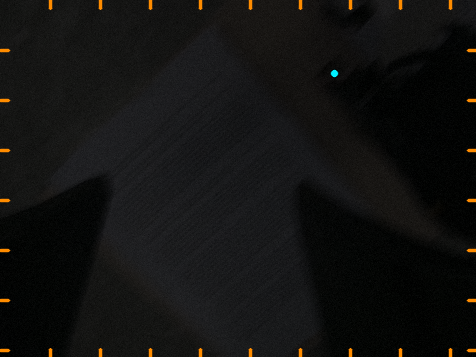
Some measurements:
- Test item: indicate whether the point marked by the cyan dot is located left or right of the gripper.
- right
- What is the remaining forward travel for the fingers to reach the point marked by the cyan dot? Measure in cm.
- 17.4cm
